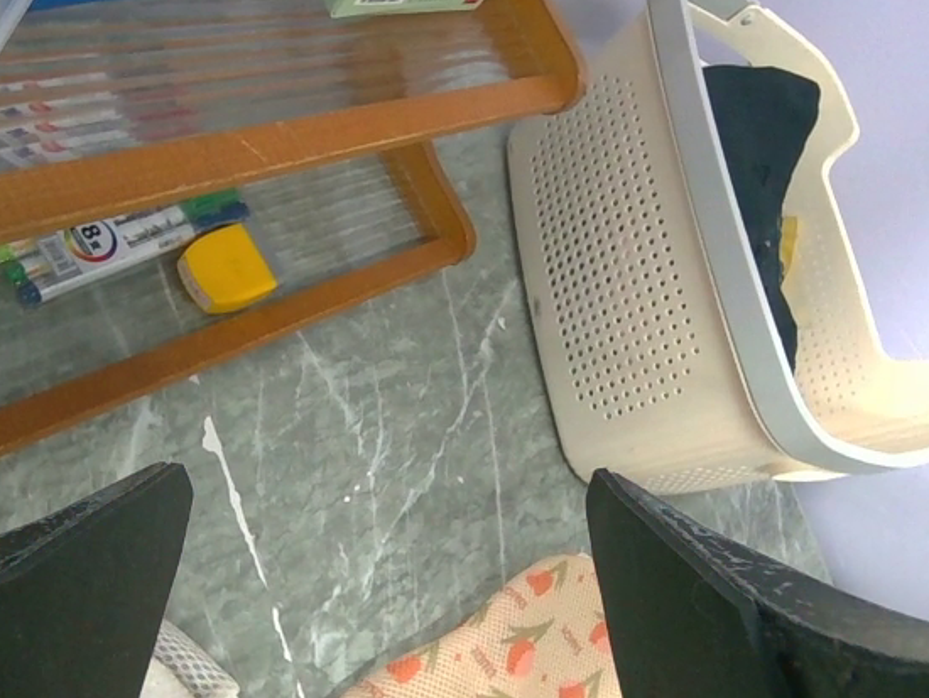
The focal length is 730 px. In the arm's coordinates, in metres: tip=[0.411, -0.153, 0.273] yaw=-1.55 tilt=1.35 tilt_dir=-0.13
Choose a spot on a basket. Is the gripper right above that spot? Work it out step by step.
Basket: pixel (688, 411)
Spot straight below the gripper: (94, 612)
Gap right in the image: about 0.315 m
Gap up in the image: about 0.138 m
Image right, in the arm's axes = (cos(yaw), sin(yaw)) = (cos(-1.55), sin(-1.55)) = (0.021, -1.000)
Image up, in the arm's axes = (-sin(yaw), cos(yaw)) = (1.000, 0.021)
Move = gap right * image right + gap up * image up = 0.315 * (0.021, -1.000) + 0.138 * (1.000, 0.021) = (0.145, -0.312) m
Goal = tip + move = (0.411, -0.153) + (0.145, -0.312) = (0.556, -0.465) m
Distance to move = sqrt(0.145^2 + (-0.312)^2) = 0.344 m
Lined up (within 0.02 m)? 0.344 >= 0.02, so no
